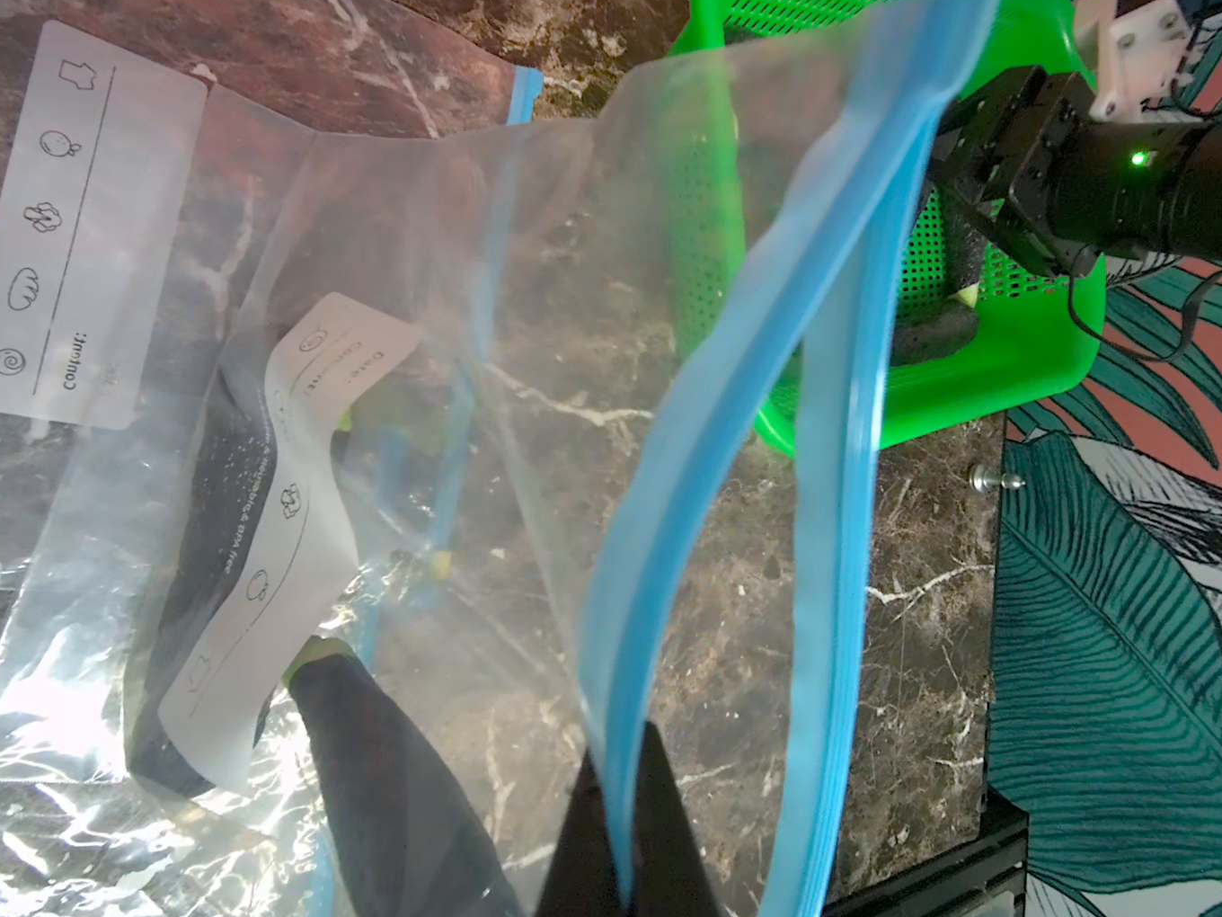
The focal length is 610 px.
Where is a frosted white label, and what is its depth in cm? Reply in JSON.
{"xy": [85, 219], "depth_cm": 23.4}
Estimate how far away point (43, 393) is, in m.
0.229
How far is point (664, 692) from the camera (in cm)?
37.6
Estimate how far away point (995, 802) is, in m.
0.609
